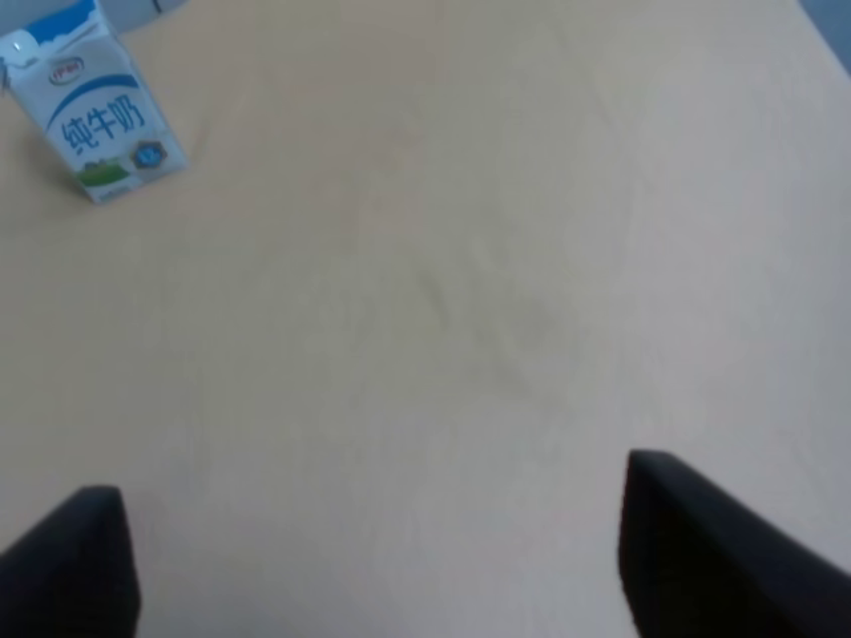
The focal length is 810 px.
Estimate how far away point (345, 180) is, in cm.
49.5
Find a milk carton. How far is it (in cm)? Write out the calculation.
Pixel: (96, 113)
Endpoints: (42, 130), (140, 74)
Size in the image = sqrt((140 - 42)^2 + (130 - 74)^2) = 113 px
True size: about 6.3 cm
Distance from the camera = focal length * true size / size in the image = 810 * 6.3 / 113 = 45.2 cm
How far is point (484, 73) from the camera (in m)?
0.522
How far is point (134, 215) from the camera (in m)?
0.502
